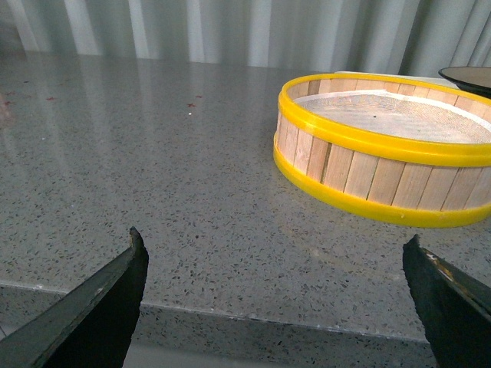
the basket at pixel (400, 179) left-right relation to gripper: Right
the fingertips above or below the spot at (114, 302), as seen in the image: Above
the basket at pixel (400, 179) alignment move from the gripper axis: Right 3.9 inches and down 1.3 inches
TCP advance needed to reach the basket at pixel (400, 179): 4.4 inches
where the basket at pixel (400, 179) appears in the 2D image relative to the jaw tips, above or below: Above
